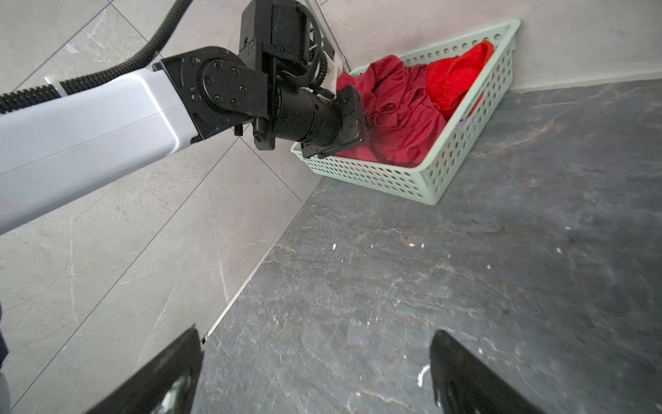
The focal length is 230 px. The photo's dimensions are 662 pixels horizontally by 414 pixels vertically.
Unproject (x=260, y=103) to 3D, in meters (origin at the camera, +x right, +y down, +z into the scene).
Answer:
(-0.049, -0.081, 0.195)

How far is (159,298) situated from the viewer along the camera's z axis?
475 mm

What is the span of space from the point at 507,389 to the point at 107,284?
0.571 m

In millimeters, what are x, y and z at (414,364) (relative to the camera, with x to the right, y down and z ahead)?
(100, 152, 239)

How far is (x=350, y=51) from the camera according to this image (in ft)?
1.743

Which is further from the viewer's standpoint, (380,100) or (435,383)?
(380,100)

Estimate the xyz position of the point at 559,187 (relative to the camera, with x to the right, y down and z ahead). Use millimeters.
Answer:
(259, -20, 248)

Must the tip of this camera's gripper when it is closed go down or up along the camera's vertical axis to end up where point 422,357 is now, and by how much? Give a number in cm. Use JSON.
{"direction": "down", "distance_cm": 9.5}

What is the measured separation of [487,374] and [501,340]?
7.84 inches

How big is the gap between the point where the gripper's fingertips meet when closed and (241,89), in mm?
178

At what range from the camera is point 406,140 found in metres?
0.368

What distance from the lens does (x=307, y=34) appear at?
225mm

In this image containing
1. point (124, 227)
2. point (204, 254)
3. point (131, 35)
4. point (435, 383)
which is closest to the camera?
point (435, 383)

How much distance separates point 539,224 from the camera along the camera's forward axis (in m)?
0.241

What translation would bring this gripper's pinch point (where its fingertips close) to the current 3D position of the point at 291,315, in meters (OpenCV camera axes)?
(-0.042, 0.113, 0.277)

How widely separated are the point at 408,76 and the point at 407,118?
0.083 metres

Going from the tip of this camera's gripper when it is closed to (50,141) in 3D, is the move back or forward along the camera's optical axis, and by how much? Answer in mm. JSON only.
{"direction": "forward", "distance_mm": 40}

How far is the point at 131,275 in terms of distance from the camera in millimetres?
440

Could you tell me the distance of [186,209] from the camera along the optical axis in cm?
46.6

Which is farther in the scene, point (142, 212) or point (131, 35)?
point (142, 212)

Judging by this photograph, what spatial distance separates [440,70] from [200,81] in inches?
14.44

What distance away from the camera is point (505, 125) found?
0.325 meters

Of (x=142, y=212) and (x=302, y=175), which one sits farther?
(x=302, y=175)

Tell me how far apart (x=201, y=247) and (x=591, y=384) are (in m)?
0.557

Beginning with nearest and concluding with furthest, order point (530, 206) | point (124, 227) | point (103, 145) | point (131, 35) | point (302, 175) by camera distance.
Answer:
point (103, 145), point (530, 206), point (131, 35), point (124, 227), point (302, 175)

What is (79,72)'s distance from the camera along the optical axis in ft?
1.114

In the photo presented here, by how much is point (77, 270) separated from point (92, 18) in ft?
1.220
